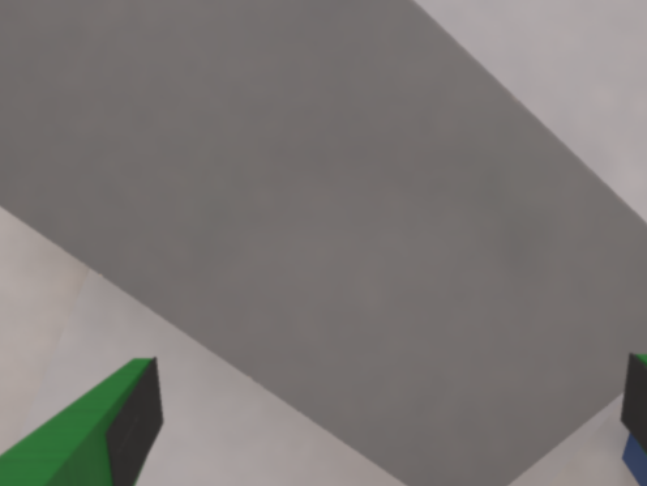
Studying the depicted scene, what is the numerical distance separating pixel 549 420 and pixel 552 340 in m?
0.03

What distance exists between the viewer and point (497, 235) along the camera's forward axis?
140mm

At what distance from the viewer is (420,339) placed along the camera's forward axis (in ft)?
0.49

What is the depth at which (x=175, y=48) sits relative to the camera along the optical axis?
124 millimetres

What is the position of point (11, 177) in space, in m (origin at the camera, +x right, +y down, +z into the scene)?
(-0.072, -0.015, 0.135)

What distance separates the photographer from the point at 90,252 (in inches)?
5.59

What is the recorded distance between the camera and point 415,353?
0.15 meters

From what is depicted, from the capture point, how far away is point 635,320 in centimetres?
14.8

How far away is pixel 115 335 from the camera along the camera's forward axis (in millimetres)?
240

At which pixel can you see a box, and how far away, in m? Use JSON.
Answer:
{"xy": [295, 182], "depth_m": 0.135}

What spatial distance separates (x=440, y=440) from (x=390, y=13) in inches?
4.40

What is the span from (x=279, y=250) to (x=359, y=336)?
0.102 feet

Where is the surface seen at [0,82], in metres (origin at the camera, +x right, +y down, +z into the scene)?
(-0.070, -0.035, 0.127)

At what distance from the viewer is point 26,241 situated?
0.748 ft
